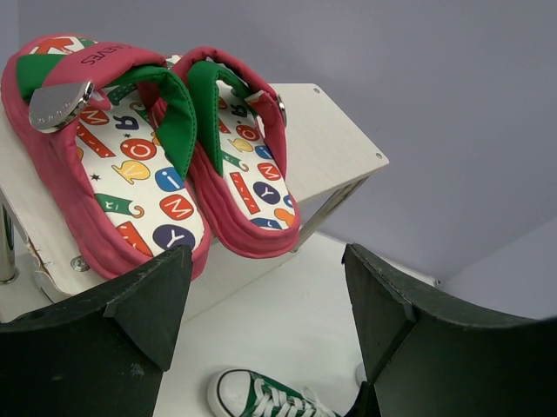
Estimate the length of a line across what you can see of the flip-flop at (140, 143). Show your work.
Physical span ≈ 11.0 cm
Opposite edges: (51, 192), (194, 115)
Span in the image = sqrt((194 - 51)^2 + (192 - 115)^2) = 162 px
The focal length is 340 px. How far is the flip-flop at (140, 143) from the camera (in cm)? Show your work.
Depth = focal length * physical span / span in the image = 340 * 11.0 / 162 = 23.1 cm
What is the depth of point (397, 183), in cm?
77.7
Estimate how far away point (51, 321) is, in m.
0.068
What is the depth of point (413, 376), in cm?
7.6
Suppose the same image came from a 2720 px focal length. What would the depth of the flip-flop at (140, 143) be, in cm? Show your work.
Depth = focal length * physical span / span in the image = 2720 * 11.0 / 162 = 184.7 cm
